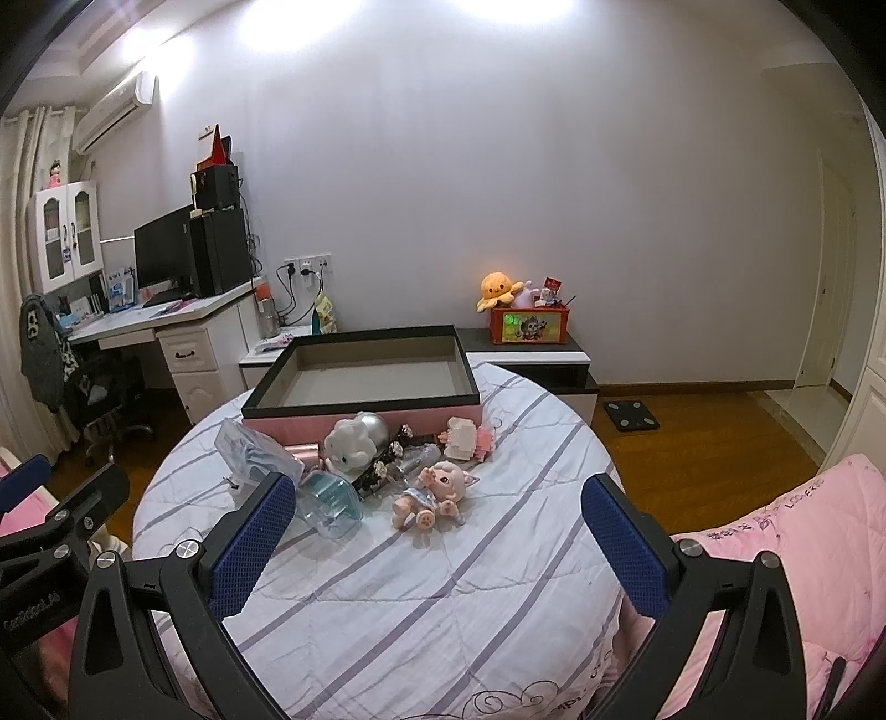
Query: Can you estimate how wide the box seen at (533, 326) actually is?
Result: 0.15 m
Query: Work out which of the box seen at (533, 326) and the striped bedcover is closer to the camera.
Result: the striped bedcover
Query: How far is the figurine seen at (496, 288) to the striped bedcover seen at (496, 613)?
Result: 1.30 m
